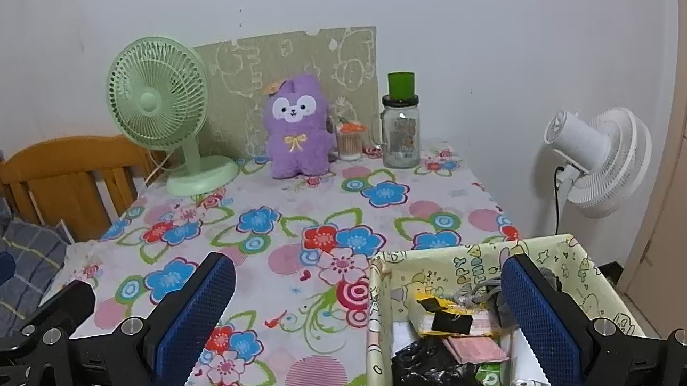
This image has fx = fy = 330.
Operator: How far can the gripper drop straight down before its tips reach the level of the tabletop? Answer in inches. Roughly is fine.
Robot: 8
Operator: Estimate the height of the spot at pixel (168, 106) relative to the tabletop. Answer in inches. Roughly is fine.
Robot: 8
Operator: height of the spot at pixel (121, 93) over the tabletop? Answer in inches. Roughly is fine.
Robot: 9
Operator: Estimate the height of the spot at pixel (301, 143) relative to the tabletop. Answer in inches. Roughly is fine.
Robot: 3
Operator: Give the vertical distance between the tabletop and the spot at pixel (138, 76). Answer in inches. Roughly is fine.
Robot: 10
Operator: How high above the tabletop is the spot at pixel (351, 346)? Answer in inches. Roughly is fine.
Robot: 0
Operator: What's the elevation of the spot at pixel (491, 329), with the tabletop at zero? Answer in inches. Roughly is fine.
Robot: 2
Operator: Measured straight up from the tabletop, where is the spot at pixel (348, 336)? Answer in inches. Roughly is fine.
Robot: 0
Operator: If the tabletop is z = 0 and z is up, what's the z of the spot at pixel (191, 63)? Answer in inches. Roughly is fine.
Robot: 10
